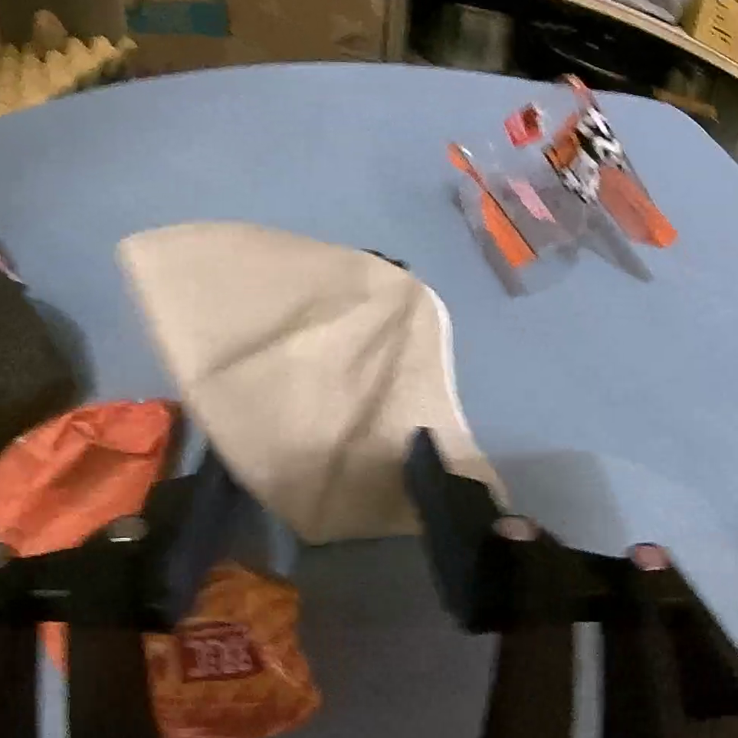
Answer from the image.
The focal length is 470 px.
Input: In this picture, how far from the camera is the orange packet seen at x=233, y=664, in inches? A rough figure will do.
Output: Estimated at 3 in.
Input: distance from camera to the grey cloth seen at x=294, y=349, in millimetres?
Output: Roughly 104 mm.
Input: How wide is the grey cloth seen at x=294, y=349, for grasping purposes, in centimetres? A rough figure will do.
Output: About 7 cm across.
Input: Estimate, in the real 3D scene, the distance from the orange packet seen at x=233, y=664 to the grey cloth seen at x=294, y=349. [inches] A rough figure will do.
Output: The distance is about 3 in.
